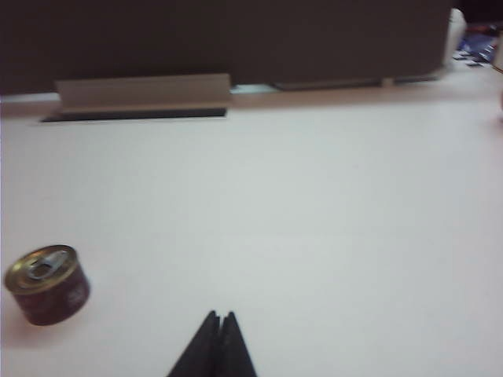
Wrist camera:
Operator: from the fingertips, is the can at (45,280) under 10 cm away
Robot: no
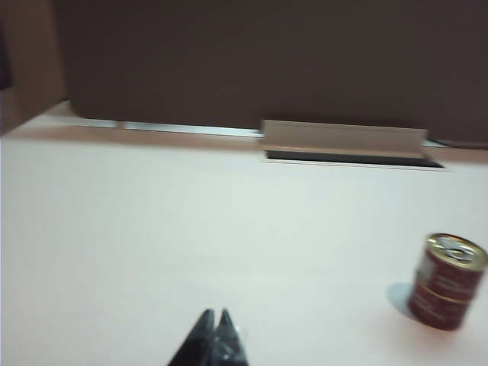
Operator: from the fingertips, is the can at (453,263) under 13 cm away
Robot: no
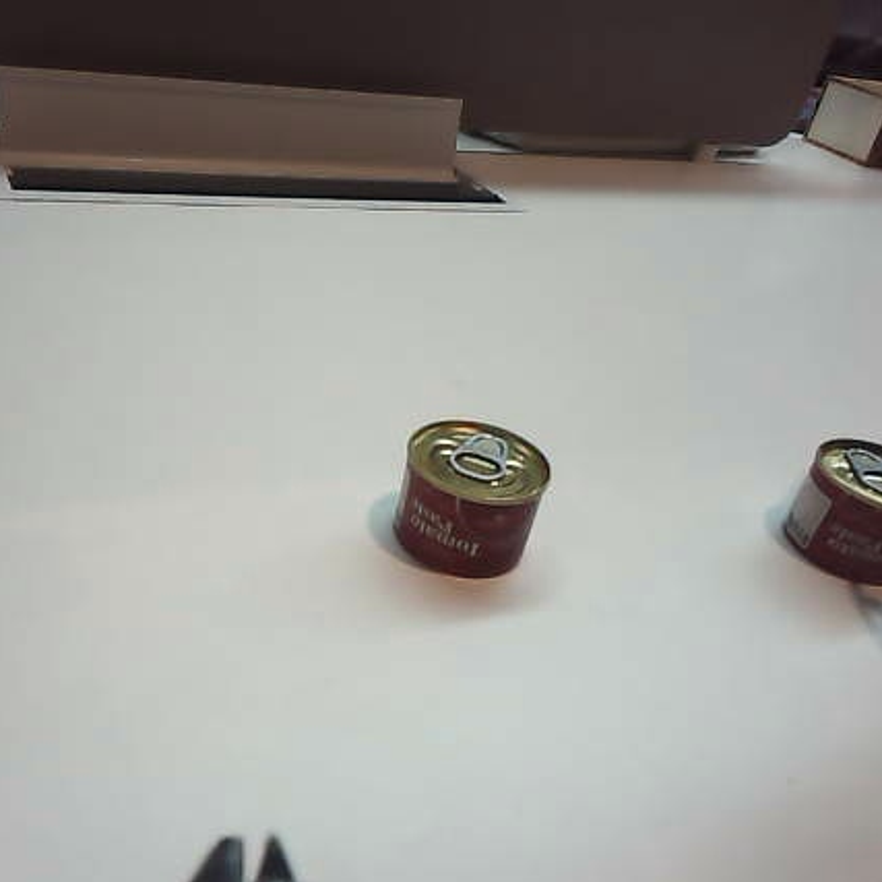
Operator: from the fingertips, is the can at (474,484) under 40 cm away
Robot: yes
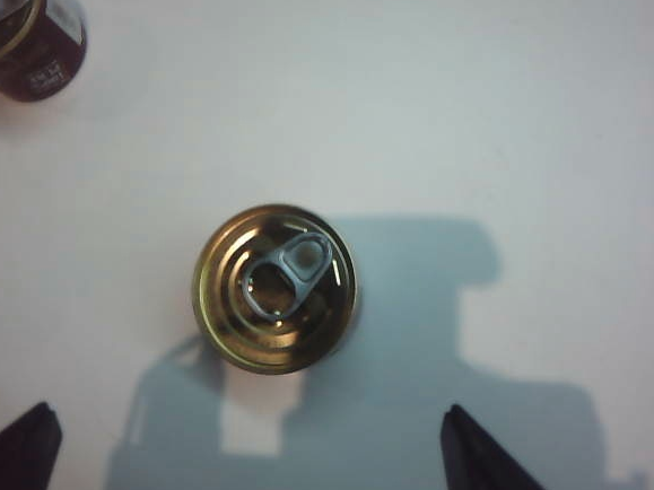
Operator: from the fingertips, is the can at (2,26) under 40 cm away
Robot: yes
